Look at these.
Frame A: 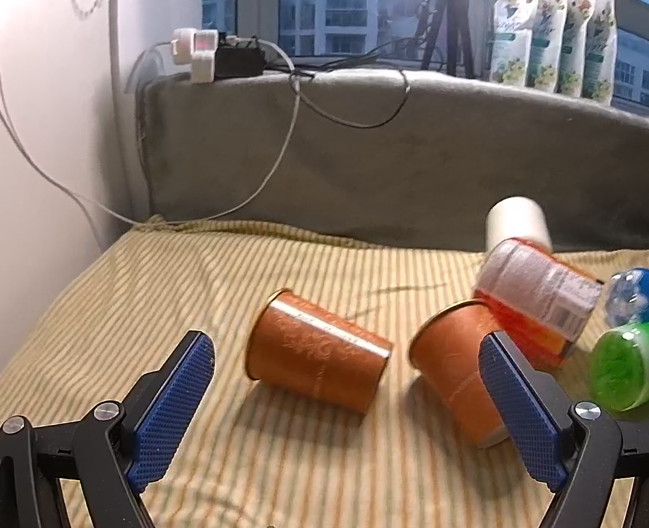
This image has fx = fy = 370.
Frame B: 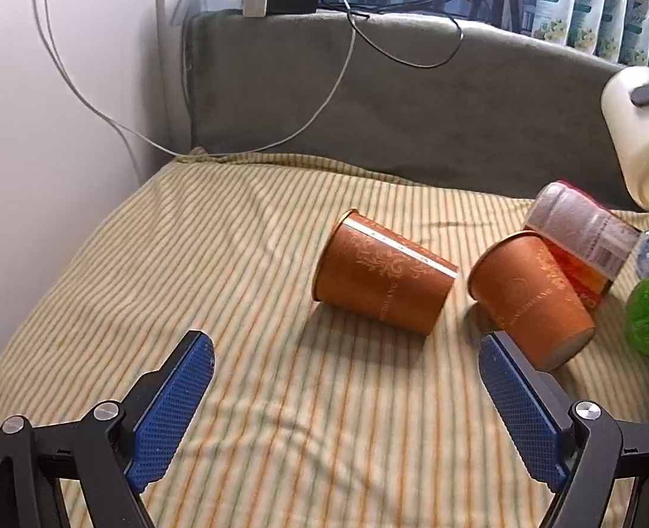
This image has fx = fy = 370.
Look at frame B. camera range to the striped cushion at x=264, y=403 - 8.2 inches
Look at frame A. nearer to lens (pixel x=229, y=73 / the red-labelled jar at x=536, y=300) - the red-labelled jar at x=536, y=300
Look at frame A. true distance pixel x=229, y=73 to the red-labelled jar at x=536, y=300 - 16.8 inches
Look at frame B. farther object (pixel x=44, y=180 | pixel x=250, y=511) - pixel x=44, y=180
